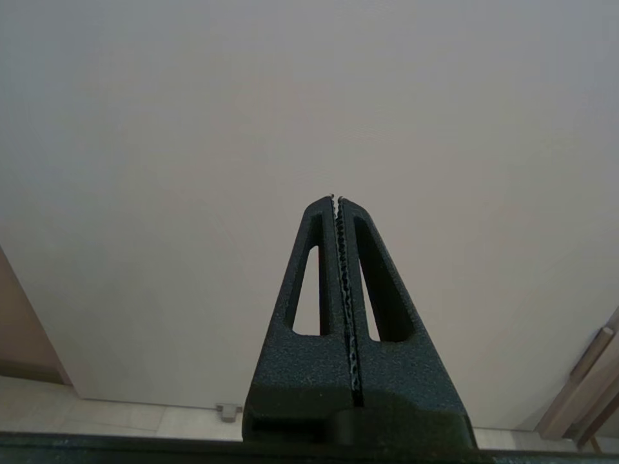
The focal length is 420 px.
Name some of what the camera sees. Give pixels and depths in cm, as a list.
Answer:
- door (279,116): 46.4 cm

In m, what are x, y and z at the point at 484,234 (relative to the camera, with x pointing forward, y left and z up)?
(0.546, -0.224, -0.004)

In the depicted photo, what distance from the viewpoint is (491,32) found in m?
0.397

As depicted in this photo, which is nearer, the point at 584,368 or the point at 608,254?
the point at 608,254

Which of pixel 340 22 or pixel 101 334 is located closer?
pixel 340 22

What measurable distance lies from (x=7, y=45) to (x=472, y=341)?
2.423 feet

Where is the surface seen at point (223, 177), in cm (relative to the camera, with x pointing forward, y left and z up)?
(51.5, 10.8, 6.8)

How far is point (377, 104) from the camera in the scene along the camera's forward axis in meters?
0.448

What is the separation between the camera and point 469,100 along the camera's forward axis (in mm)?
438

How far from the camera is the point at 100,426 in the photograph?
0.776 meters

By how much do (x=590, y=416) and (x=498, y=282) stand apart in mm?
392

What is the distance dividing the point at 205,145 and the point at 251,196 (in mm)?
85

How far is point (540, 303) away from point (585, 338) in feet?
0.394

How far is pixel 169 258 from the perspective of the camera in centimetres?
60.0

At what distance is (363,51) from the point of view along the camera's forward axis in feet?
1.364

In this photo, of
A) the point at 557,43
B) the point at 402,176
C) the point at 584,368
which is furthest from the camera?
the point at 584,368

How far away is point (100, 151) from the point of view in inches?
19.98

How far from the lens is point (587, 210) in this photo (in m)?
0.514
